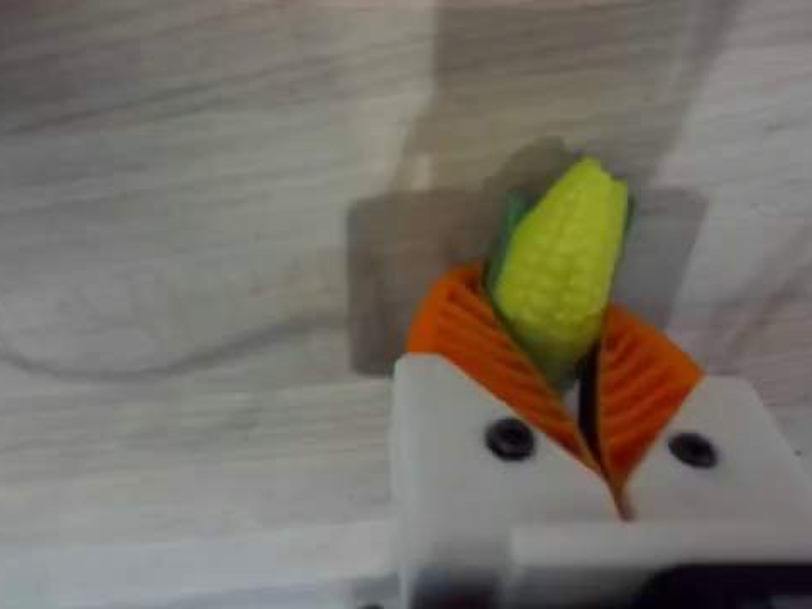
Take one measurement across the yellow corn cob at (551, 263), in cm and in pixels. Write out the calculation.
True size ≈ 3.2 cm
Endpoints: (507, 243), (610, 290)
Apparent size = √((610 − 507)² + (290 − 243)²) = 113 px
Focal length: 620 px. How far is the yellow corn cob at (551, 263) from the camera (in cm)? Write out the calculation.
Depth = focal length × true size / apparent size = 620 × 3.2 / 113 = 17.6 cm
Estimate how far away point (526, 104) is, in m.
0.17
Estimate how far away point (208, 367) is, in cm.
20.9
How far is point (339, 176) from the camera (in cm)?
17.8
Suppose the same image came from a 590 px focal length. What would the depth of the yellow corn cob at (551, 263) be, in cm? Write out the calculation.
Depth = focal length × true size / apparent size = 590 × 3.2 / 113 = 16.7 cm
